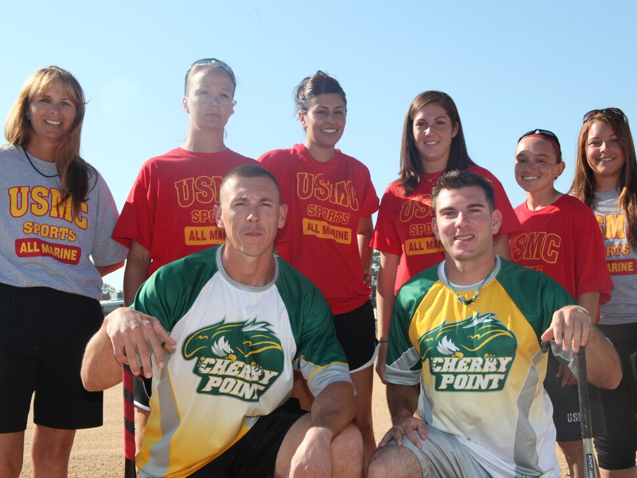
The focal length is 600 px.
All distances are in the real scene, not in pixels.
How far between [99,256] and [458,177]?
2.57 m

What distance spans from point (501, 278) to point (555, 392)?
1278mm

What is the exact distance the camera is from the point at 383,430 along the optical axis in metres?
7.79

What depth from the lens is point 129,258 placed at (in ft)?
14.4

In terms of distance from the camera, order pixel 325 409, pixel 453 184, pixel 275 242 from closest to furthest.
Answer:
pixel 325 409
pixel 453 184
pixel 275 242

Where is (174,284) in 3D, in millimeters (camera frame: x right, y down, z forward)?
(-779, 246, 3286)

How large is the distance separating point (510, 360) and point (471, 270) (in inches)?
22.5

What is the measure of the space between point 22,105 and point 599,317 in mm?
4497

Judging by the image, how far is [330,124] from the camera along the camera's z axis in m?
4.76

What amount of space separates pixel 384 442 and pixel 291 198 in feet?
6.63

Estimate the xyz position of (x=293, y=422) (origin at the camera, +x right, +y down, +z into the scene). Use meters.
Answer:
(-0.14, 1.00, 3.30)

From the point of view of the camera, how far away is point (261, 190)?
11.6 ft

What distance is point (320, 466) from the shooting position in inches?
114

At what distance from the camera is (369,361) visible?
459cm

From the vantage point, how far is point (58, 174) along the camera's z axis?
13.6 ft

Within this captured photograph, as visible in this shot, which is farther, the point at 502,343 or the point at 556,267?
the point at 556,267

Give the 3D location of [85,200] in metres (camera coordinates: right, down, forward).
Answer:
(-1.61, -0.27, 4.21)

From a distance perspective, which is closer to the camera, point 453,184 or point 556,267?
point 453,184

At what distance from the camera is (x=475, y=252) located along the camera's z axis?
137 inches

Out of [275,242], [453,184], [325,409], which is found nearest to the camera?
[325,409]

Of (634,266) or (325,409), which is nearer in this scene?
(325,409)

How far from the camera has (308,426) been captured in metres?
3.17

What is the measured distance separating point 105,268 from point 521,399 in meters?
3.03
